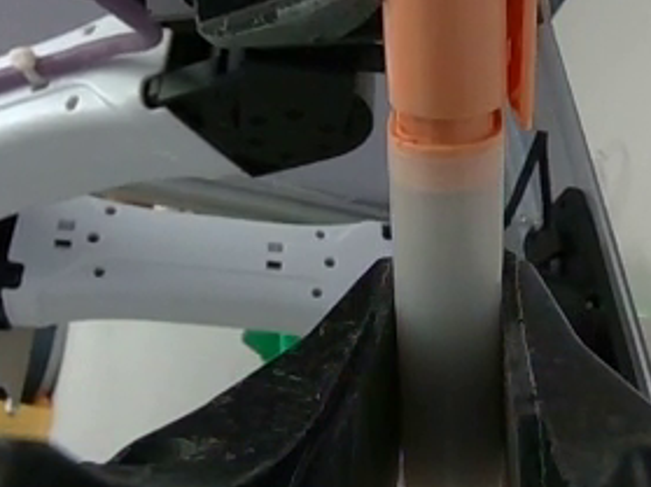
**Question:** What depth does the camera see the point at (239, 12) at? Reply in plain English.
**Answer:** Around 16.7 cm.

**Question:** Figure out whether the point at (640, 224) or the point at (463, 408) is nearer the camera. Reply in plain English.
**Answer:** The point at (463, 408).

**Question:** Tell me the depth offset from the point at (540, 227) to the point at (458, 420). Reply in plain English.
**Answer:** -51.4 cm.

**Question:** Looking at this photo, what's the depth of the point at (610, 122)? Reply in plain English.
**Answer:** The depth is 60.8 cm.

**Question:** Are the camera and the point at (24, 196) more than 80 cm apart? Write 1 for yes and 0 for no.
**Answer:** 0

